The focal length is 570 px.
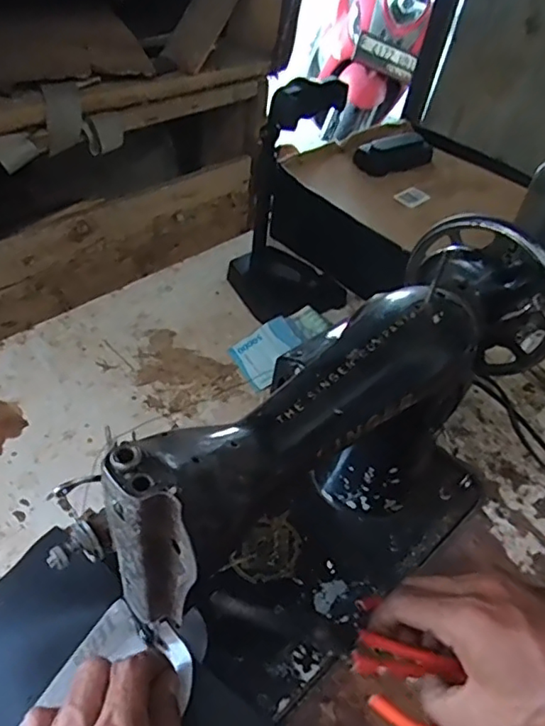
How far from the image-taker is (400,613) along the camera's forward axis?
345mm

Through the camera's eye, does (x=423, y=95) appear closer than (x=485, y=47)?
No

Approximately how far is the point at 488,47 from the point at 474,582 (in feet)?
2.54

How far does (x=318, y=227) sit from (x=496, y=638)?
19.25 inches

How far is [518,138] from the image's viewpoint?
844 mm

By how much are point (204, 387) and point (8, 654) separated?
0.27 m

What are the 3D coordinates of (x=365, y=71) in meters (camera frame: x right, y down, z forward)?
(0.361, -1.127, 2.194)

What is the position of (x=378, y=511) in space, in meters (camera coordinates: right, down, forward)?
(0.088, 0.123, 0.471)

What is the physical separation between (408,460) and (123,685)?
24.5cm

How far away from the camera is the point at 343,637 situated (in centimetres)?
40.1

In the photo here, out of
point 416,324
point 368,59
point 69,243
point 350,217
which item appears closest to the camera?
point 416,324

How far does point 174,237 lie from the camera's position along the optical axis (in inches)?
33.11

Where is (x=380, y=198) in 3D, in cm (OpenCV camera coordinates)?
(13.1, -20.1, 69.4)

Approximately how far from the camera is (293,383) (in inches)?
13.25

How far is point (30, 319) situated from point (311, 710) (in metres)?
0.57

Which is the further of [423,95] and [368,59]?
[368,59]

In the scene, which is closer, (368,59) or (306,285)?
(306,285)

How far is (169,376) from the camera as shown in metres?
0.56

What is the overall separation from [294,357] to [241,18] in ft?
1.92

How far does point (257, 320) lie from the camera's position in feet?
2.05

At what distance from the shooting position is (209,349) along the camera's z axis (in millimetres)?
587

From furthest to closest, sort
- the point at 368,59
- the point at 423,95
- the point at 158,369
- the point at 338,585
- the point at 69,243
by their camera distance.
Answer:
the point at 368,59 > the point at 423,95 > the point at 69,243 > the point at 158,369 > the point at 338,585

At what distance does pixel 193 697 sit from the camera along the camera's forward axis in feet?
1.15
